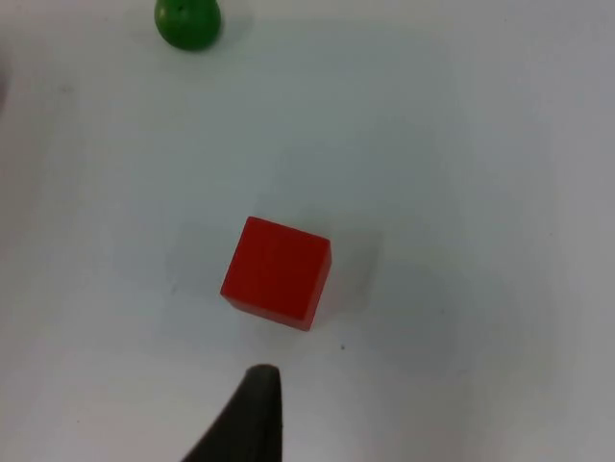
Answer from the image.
| nearer item, the spot at (432,126) vs the spot at (272,296) | spot at (272,296) |
| nearer item, the red cube located at (276,270) vs the ball located at (188,20) | red cube |
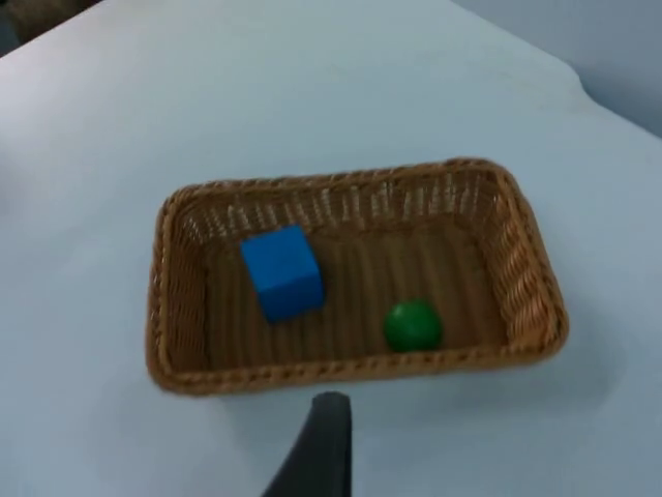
| nearer item, the spot at (473,170) vs the spot at (62,113) | spot at (473,170) |
| nearer item, the spot at (539,99) vs the blue cube located at (282,270) | blue cube located at (282,270) |
